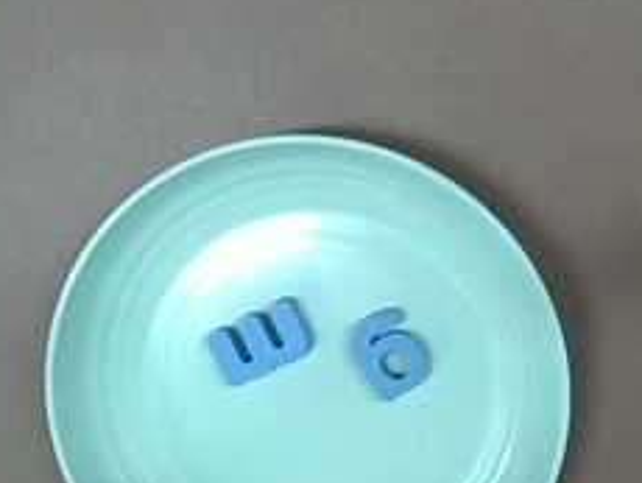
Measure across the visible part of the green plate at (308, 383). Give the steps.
Actual size: about 19.8 cm
Edge pixels: (48, 390), (568, 390)
Size in pixels = 568 - 48 = 520 px
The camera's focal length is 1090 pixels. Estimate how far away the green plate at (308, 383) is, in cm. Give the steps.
Depth = focal length * actual size / size in pixels = 1090 * 19.8 / 520 = 41.5 cm
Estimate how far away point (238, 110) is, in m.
0.419
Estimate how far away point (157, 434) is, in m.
0.432
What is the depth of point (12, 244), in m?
0.430
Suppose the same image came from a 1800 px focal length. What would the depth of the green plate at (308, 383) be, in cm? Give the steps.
Depth = focal length * actual size / size in pixels = 1800 * 19.8 / 520 = 68.5 cm
